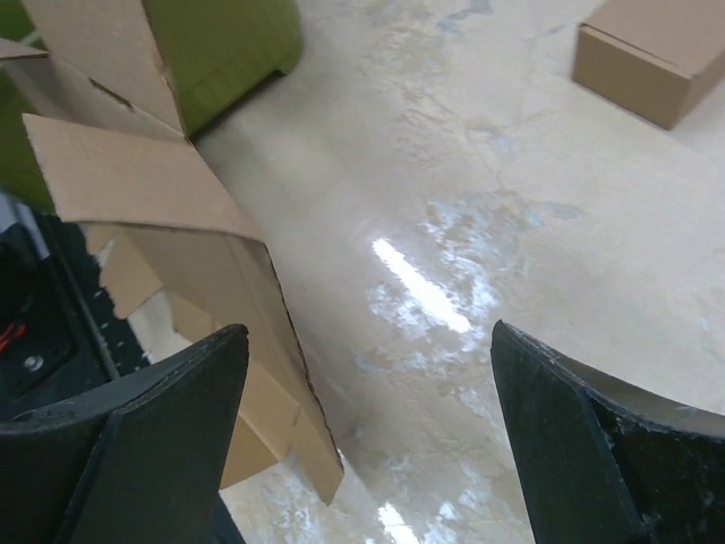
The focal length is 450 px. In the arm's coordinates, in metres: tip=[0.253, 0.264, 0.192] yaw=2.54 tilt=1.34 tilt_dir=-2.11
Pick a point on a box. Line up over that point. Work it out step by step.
Box: pixel (650, 56)
Where the gripper would land: (440, 415)
Gap right in the picture ≈ 0.168 m
Gap up in the picture ≈ 0.221 m
Picture right, in the arm's axes = (cos(yaw), sin(yaw)) = (cos(2.54), sin(2.54)) = (-0.824, 0.566)
Picture up, in the arm's axes = (-sin(yaw), cos(yaw)) = (-0.566, -0.824)
Move = gap right × picture right + gap up × picture up = 0.168 × (-0.824, 0.566) + 0.221 × (-0.566, -0.824) = (-0.264, -0.087) m
New position = tip + move = (0.253, 0.264) + (-0.264, -0.087) = (-0.011, 0.177) m
Distance to move = √((-0.264)² + (-0.087)²) = 0.278 m
Lined up to begin with (within 0.02 m)? 0.278 ≥ 0.02, so no
